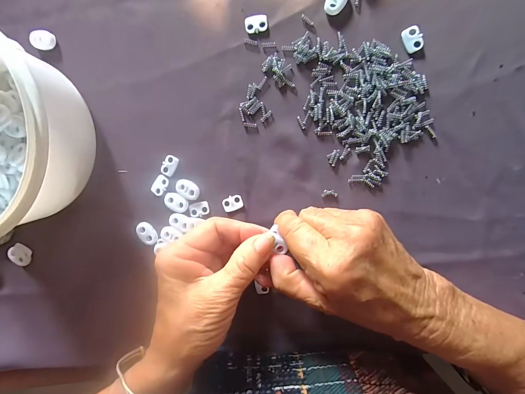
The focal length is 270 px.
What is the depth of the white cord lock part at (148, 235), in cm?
25.4
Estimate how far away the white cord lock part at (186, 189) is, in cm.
24.6
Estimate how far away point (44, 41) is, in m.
0.239
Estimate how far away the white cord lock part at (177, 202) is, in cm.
24.7
